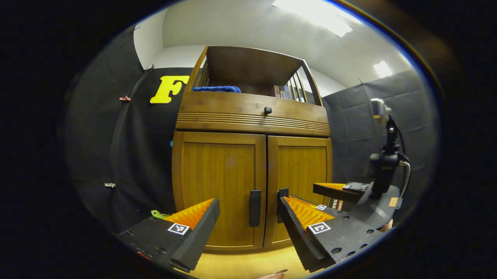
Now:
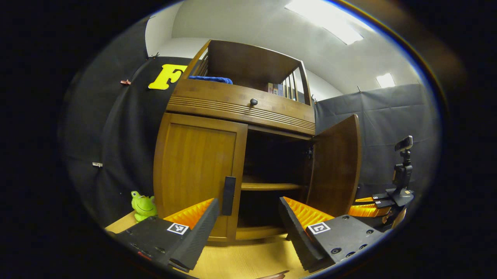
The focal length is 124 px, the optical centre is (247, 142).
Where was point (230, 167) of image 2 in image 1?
[252, 181]
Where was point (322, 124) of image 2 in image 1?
[331, 121]
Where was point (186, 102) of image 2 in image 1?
[197, 117]
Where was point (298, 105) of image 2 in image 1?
[310, 107]
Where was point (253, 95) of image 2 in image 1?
[265, 102]
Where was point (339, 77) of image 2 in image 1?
[338, 70]
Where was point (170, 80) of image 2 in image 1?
[171, 92]
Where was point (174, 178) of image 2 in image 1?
[196, 197]
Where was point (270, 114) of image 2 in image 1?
[285, 121]
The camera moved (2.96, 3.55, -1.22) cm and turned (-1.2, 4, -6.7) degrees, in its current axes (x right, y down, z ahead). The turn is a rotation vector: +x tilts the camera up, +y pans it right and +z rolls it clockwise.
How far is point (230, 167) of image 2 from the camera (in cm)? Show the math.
Match in image 1: (252, 181)
Lens distortion: too large to triangulate
Depth ≈ 36.5 cm
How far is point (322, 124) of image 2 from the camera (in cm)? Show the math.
Match in image 1: (331, 121)
Lens distortion: too large to triangulate
Depth ≈ 114.8 cm
